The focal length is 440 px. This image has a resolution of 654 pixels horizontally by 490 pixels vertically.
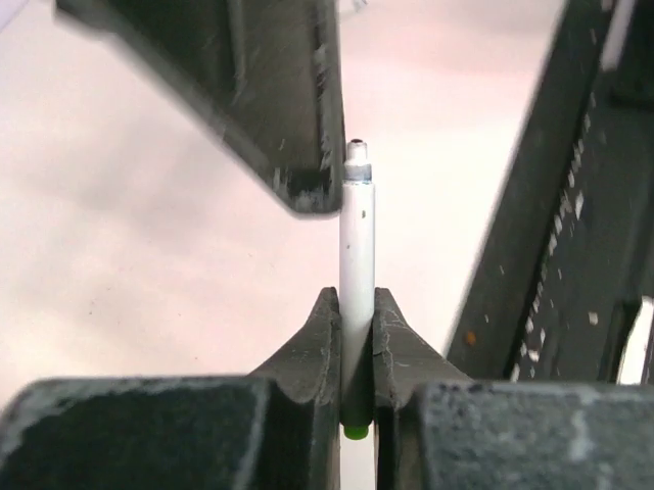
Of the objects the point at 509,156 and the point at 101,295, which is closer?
the point at 509,156

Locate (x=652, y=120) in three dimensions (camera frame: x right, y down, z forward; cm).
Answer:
(21.4, -8.2, 26.9)

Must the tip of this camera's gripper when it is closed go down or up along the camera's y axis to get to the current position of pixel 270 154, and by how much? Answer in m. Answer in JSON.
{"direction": "up", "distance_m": 0.041}

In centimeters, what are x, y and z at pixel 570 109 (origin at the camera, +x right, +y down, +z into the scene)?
(17.5, -9.7, 29.9)

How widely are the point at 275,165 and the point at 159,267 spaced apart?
0.28 metres

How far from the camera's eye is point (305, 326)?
10.8cm

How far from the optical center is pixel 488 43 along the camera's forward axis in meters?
0.35

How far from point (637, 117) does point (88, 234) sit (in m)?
0.44

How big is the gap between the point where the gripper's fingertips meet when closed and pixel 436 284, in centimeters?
13.9

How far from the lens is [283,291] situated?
31.0 centimetres

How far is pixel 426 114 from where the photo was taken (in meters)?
0.34

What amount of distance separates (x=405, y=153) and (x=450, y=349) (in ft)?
0.50

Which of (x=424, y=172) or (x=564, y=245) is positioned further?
(x=424, y=172)

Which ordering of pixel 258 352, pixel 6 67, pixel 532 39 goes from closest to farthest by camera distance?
pixel 258 352 → pixel 532 39 → pixel 6 67

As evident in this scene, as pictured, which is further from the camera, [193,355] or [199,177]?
[199,177]

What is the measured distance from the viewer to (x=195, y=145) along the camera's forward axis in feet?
1.35

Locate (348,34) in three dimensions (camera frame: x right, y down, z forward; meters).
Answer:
(0.022, -0.199, 0.413)

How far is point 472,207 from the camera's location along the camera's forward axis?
0.29m

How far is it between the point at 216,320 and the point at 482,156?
223mm

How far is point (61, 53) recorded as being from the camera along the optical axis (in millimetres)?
573

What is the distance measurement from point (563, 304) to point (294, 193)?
0.20 meters

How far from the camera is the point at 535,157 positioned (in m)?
0.29

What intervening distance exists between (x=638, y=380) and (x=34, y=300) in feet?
1.45

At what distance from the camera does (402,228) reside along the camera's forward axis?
11.85 inches

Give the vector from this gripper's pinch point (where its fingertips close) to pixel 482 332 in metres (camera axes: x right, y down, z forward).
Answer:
(0.081, 0.033, 0.103)

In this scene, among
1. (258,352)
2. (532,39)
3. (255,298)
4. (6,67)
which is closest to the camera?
(258,352)

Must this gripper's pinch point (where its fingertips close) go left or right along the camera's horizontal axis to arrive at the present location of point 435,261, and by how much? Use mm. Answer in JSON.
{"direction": "right", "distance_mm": 60}
